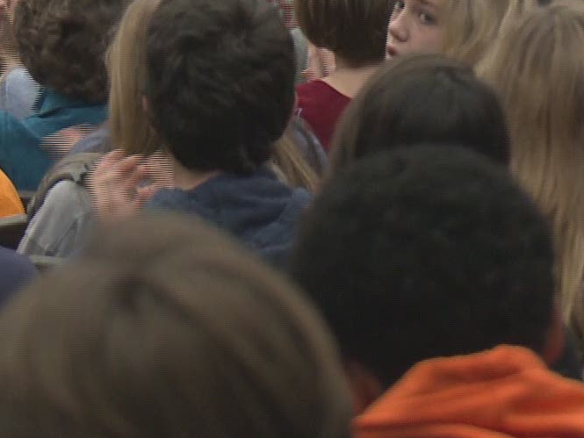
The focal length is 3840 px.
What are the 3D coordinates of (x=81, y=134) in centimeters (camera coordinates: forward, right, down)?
(708, -39, -15)

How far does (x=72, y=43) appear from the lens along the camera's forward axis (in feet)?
23.7

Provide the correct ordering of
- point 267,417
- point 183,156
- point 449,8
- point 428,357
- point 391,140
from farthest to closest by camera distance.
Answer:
1. point 449,8
2. point 183,156
3. point 391,140
4. point 428,357
5. point 267,417

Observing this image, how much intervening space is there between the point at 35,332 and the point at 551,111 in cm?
319

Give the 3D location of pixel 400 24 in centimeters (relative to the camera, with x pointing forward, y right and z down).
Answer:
(679, 19, -34)

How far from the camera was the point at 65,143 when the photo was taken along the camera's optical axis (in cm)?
709

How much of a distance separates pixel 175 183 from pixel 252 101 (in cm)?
22

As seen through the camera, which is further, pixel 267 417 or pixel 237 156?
pixel 237 156

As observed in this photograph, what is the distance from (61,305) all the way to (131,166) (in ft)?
11.2

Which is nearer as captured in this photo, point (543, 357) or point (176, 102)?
point (543, 357)

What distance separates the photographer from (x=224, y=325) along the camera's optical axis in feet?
6.67

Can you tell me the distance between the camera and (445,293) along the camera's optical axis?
3005 mm

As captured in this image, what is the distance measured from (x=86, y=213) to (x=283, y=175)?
311 millimetres

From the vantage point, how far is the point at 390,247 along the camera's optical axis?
3006 millimetres

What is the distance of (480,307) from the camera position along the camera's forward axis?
3.02m

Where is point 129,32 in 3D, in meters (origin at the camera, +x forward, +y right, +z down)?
(5.74, -0.24, -0.28)

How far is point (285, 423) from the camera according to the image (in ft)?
6.74

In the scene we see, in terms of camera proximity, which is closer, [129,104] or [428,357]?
[428,357]

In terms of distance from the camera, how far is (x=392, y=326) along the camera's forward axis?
303 centimetres

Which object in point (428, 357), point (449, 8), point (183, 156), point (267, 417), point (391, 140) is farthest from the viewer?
point (449, 8)

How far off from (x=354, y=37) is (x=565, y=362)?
3158 mm

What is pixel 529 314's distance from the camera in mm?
3080

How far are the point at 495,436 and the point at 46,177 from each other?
3.49 meters
